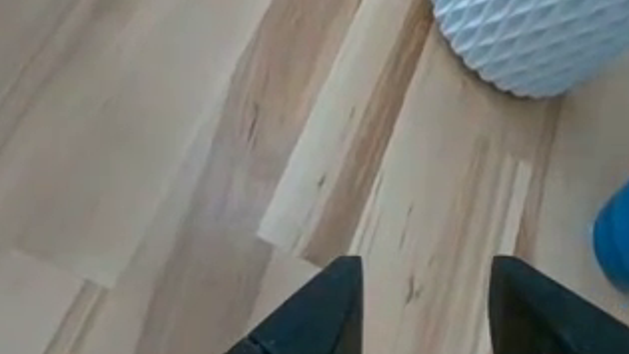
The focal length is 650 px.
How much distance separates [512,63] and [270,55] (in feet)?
0.438

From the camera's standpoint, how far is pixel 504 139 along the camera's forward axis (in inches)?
14.63

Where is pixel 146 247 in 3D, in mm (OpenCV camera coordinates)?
(-71, 30, 284)

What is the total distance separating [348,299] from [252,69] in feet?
0.837

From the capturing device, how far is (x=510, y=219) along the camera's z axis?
0.354 metres

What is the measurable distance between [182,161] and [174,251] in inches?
1.65

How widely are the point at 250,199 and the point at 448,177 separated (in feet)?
0.366

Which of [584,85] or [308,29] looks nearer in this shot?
[308,29]

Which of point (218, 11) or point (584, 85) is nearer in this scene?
point (218, 11)

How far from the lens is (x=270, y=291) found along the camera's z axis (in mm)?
295

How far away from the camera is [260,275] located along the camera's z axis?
0.972 feet

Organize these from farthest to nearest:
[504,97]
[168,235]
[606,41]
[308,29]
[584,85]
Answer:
1. [584,85]
2. [504,97]
3. [308,29]
4. [606,41]
5. [168,235]

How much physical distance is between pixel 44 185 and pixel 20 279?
0.040 m

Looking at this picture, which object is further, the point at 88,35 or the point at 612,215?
the point at 612,215

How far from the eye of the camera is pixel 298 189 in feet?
1.039

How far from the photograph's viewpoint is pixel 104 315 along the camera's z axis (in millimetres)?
270

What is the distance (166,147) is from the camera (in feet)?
0.990

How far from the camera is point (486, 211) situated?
1.150 ft

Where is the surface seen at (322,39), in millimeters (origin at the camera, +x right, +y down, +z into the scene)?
(5, -75, 352)

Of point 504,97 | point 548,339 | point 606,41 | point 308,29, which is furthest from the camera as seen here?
point 504,97

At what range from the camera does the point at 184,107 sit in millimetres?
311

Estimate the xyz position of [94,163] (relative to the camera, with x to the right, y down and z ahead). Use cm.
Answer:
(-9.4, -0.6, 28.9)

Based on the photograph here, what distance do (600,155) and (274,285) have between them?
0.230 meters
